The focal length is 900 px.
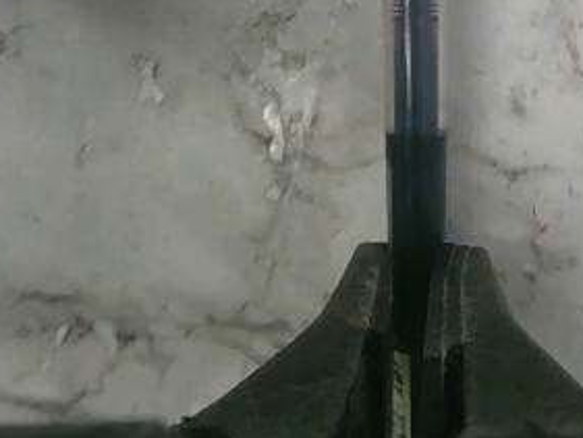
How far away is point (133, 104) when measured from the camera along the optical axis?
0.552 feet

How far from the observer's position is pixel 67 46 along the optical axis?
0.17m

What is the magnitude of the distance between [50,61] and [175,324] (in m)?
0.05

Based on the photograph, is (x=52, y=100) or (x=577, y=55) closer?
(x=577, y=55)

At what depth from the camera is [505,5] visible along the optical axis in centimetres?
14.2

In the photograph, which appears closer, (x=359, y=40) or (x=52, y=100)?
(x=359, y=40)

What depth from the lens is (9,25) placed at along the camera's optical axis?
17.1 centimetres

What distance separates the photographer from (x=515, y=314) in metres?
0.16

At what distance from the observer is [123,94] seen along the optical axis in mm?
168

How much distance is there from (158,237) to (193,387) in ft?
0.10

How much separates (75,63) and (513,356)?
107 millimetres

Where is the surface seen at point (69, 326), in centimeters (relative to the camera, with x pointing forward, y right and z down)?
(18.7, -4.2, 2.0)

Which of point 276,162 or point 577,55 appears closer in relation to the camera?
point 577,55

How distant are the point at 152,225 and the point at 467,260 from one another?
2.65 inches

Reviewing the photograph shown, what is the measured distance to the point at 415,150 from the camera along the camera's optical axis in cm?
14.0

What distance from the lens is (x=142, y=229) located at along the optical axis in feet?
0.57

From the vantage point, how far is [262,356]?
6.92 inches

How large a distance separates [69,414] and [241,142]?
0.07m

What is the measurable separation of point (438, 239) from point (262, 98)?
41mm

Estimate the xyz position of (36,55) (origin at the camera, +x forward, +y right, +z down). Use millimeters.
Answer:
(171, -45, -30)

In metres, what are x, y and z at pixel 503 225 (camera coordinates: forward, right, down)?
(0.154, 0.037, 0.001)
